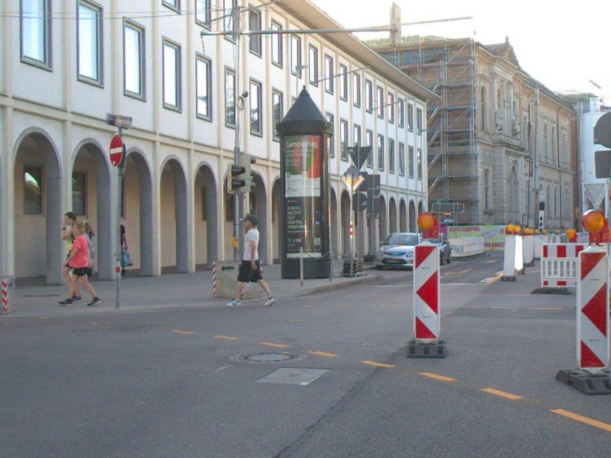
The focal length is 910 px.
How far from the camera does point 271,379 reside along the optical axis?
28.8 feet

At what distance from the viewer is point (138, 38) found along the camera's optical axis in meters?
29.0

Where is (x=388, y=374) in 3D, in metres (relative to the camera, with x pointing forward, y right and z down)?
(9.00, 0.82, 1.37)

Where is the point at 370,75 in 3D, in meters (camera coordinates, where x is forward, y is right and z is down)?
(56.05, 3.99, -9.01)

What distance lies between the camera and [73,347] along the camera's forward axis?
11.4 m

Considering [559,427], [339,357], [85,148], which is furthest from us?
[85,148]

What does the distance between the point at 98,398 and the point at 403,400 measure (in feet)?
8.68

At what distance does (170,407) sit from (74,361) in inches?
114

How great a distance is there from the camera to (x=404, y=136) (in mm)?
63806

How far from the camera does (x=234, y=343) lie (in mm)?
11432

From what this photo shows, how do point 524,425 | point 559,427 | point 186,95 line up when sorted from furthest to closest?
point 186,95 → point 524,425 → point 559,427

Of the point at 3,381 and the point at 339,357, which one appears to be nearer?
the point at 3,381

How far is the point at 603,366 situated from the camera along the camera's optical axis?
26.6 feet

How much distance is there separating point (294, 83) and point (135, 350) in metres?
32.9

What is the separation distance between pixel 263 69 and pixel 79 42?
47.8 feet

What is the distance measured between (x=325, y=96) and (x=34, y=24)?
22.3 metres

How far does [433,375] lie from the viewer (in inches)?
342

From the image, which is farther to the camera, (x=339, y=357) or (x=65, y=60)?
(x=65, y=60)

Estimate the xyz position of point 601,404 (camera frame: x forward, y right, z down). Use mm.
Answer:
(7402, 2451, 1396)

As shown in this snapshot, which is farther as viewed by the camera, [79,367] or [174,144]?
[174,144]

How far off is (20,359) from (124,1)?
19.2 meters

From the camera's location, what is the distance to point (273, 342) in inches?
449

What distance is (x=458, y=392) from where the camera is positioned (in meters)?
7.95
